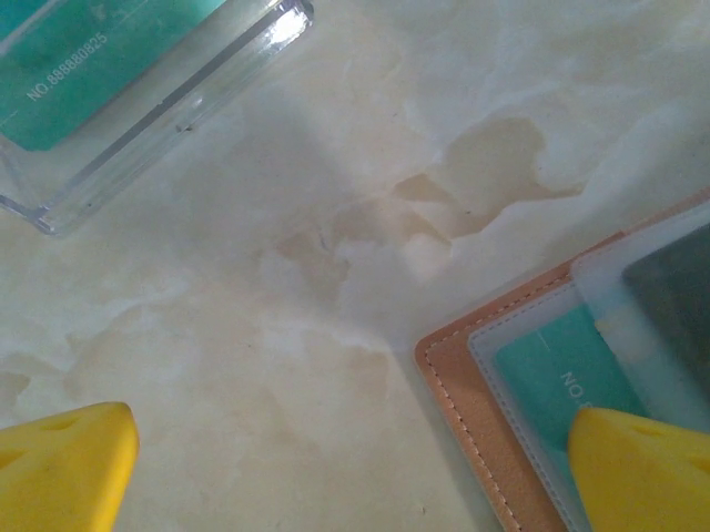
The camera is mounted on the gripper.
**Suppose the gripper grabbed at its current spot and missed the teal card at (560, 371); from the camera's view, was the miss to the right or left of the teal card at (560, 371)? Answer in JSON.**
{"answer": "left"}

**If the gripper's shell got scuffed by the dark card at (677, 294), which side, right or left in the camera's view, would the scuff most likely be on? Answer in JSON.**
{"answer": "right"}

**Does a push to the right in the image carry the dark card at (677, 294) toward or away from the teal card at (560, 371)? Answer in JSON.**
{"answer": "away from"}

